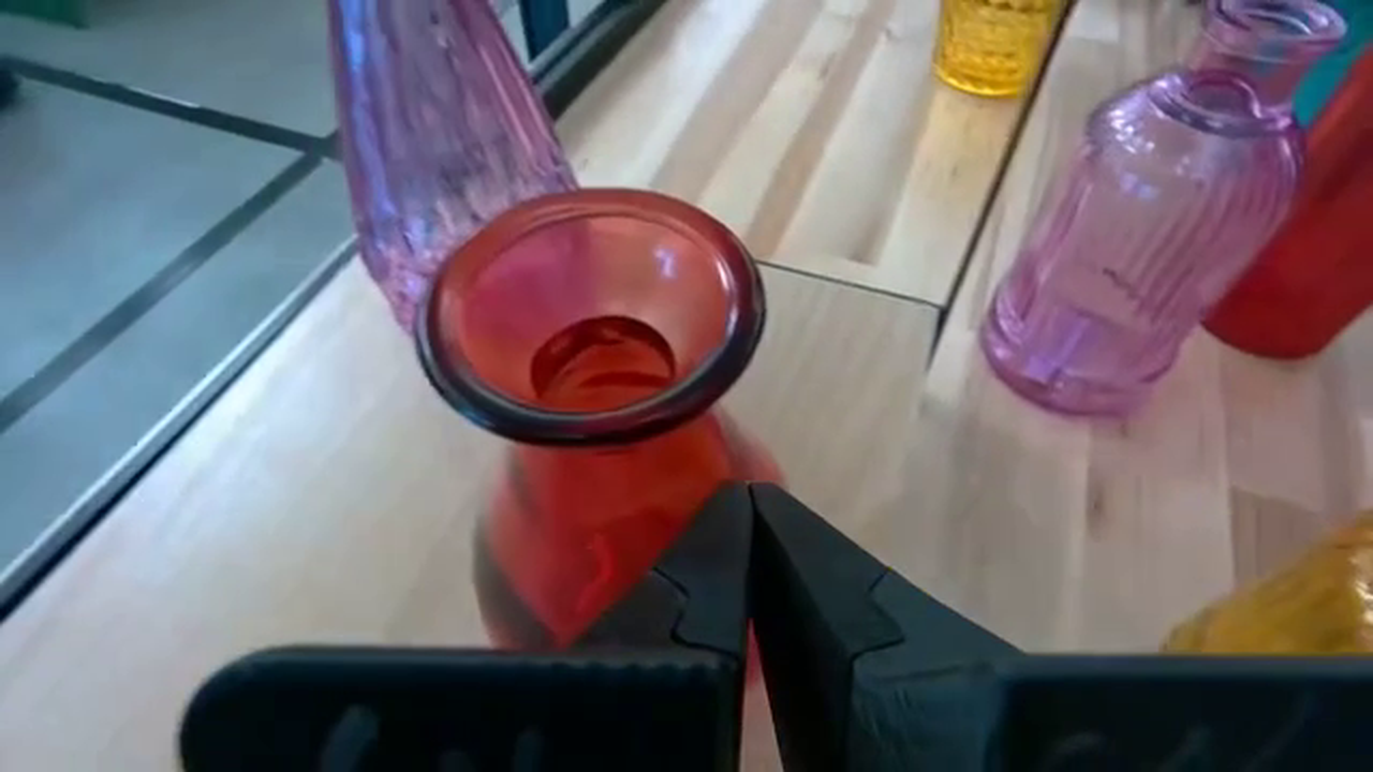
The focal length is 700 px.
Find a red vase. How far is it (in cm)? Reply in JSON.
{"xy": [593, 320], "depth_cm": 10.1}
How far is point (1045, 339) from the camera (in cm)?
24.0
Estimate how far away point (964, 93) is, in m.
0.384
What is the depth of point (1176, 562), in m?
0.216
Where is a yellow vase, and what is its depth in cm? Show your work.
Position in the image: (970, 56)
Edge pixels: (936, 48), (1045, 48)
Span in the image = 1045 - 936 = 109 px
Real span ≈ 5.5 cm
Distance = focal length · real span / span in the image = 700 · 5.5 / 109 = 35.3 cm
